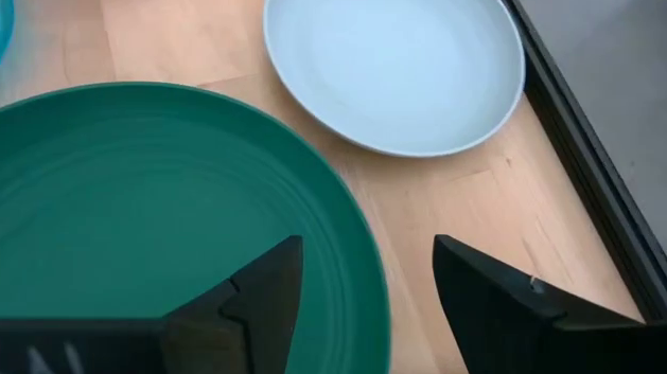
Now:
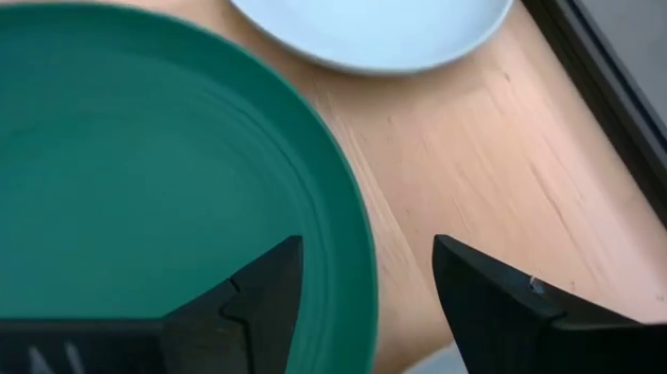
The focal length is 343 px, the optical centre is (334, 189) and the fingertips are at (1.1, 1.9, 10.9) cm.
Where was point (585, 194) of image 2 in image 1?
[570, 270]
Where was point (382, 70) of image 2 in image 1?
[403, 155]
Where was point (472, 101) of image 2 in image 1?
[477, 179]
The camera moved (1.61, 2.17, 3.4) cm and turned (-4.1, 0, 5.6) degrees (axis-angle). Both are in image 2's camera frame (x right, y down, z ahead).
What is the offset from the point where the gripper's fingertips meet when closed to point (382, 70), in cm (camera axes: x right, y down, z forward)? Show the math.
In image 1: (403, 155)
Lens distortion: small
Corrected for the turn = (403, 155) rotated by (4.1, 0, -5.6) degrees = (399, 123)
Disparity in y = 123 − 70 = 53 px
Pixels from centre = 123 − 189 = -66 px
Depth = (focal length × move down − pixels from centre × move ahead) / disparity = (343 × 2.17 − (-66) × 3.4) / 53 = (744.31 − (-224.4)) / 53 = 968.71 / 53 = 18.3 cm
Right of the camera = (x − centre x) × depth / focal length = (382 − 334) × 18.3 / 343 = 2.6 cm
Down from the camera = (y − centre y) × depth / focal length = (70 − 189) × 18.3 / 343 = -6.3 cm
Offset = (right, down, depth) − fingertips = (2.6, -6.3, 18.3) − (1.1, 1.9, 10.9) = (1.5, -8.2, 7.4) cm
Between the fingers? no
